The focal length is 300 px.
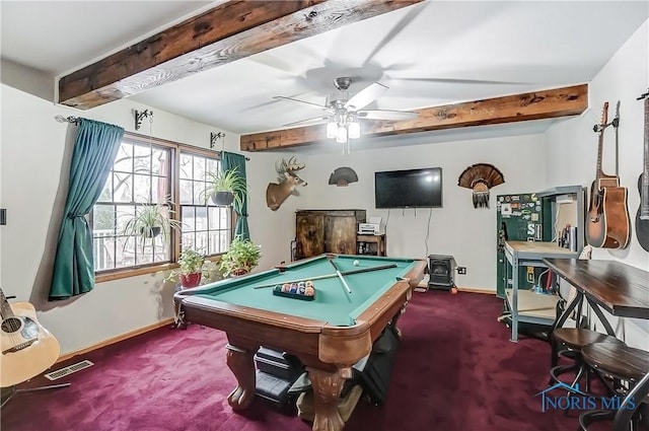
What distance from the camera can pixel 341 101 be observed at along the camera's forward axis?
9.00 ft

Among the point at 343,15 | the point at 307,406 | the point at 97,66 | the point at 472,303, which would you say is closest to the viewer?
the point at 343,15

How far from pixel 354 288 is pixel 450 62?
1977 mm

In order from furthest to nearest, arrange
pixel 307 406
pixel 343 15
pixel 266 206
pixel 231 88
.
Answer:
pixel 266 206 > pixel 231 88 > pixel 307 406 > pixel 343 15

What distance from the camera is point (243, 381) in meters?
2.08

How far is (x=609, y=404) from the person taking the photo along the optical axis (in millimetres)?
2020

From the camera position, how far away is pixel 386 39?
2.12 m

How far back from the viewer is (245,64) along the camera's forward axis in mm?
2496

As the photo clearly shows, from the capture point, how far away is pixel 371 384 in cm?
210

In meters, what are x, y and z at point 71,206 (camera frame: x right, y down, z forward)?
(-2.33, -0.08, 2.79)

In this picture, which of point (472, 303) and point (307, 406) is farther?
point (472, 303)

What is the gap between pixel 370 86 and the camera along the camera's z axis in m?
2.25

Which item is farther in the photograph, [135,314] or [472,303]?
[472,303]

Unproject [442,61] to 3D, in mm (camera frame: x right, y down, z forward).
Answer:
(954, -1245, 2449)

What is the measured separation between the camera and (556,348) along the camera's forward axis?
2.44 m

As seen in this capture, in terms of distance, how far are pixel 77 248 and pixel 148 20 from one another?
84.0 inches

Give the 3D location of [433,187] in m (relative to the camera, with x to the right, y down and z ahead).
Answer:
(1.86, -0.48, 5.16)

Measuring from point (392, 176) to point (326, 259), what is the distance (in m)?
2.46

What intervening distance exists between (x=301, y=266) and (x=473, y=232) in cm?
334

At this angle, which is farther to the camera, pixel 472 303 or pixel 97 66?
pixel 472 303

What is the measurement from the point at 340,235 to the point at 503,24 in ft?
13.1

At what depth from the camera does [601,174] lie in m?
2.47

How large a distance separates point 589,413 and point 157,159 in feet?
14.8
